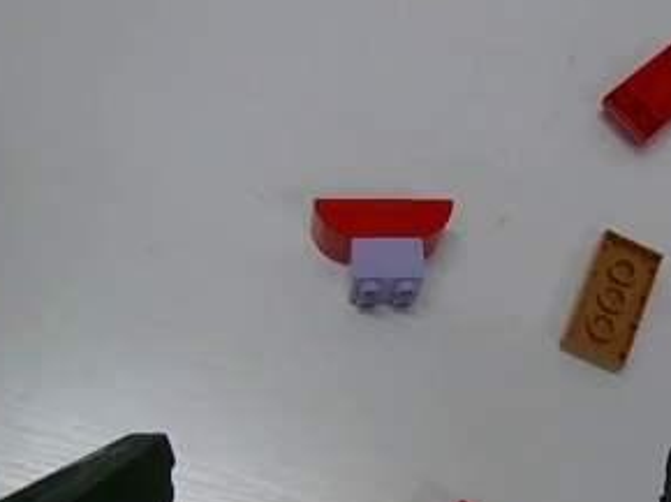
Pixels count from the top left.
Across the image, toward the orange-brown lego at (600, 334), which way does the purple brick at (385, 269) need to go? Left or right?
right
Fingers open to 70 mm. Is the orange-brown lego at (600, 334) too wide for them? Write 1 for yes and 0 for no.
0
Is the purple brick at (385, 269) under 20 mm across? Write 1 for yes and 0 for no.
0
